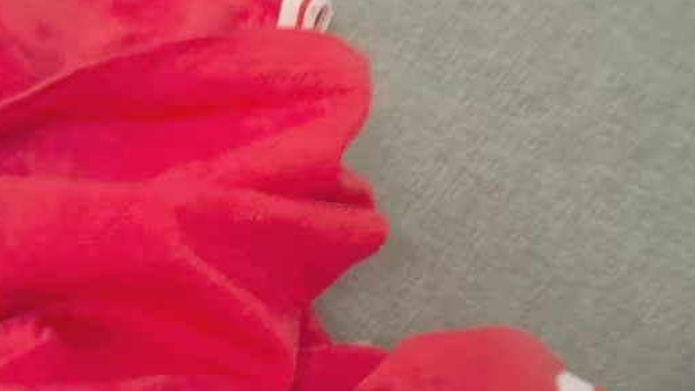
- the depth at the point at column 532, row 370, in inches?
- 4.8 in
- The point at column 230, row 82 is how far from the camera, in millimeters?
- 150 mm
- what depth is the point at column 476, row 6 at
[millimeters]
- 235 mm
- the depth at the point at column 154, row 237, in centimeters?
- 12.1 cm
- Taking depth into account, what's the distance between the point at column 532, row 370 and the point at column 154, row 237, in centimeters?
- 7.0 cm
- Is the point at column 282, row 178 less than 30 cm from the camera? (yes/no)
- yes
